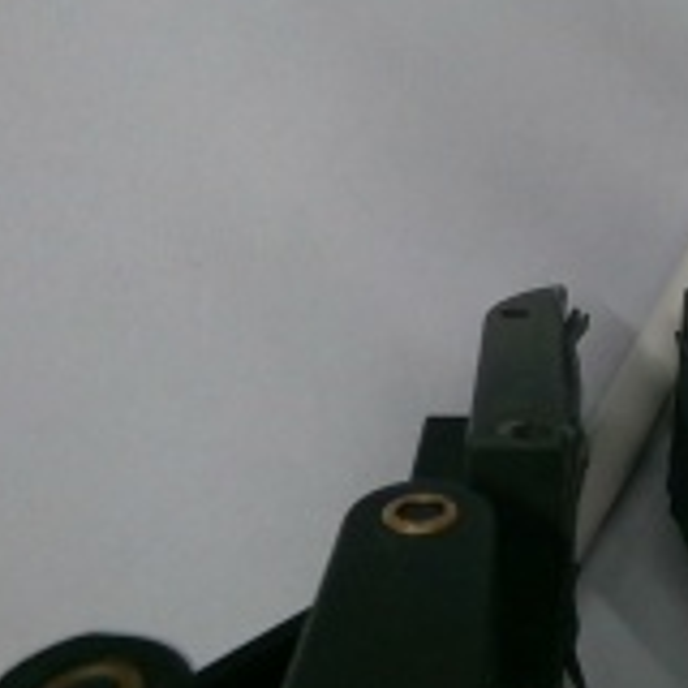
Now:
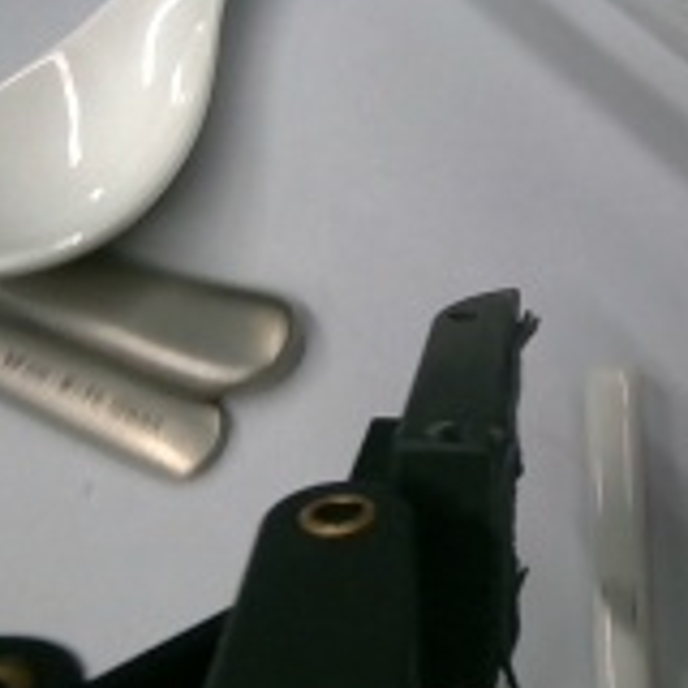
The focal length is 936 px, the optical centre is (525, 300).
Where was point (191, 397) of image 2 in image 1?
out of view
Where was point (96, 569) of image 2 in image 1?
out of view
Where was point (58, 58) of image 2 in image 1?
out of view
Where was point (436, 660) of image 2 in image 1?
on the gripper
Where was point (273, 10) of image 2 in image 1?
out of view
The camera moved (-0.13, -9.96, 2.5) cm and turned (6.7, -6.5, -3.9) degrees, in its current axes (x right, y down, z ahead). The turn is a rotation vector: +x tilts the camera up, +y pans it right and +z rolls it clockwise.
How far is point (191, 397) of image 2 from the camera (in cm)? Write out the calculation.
In image 1: out of view, so can't triangulate
Depth by eye ≈ 14.0 cm
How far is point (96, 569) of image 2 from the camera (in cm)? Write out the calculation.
In image 1: out of view, so can't triangulate
Depth by eye ≈ 13.3 cm
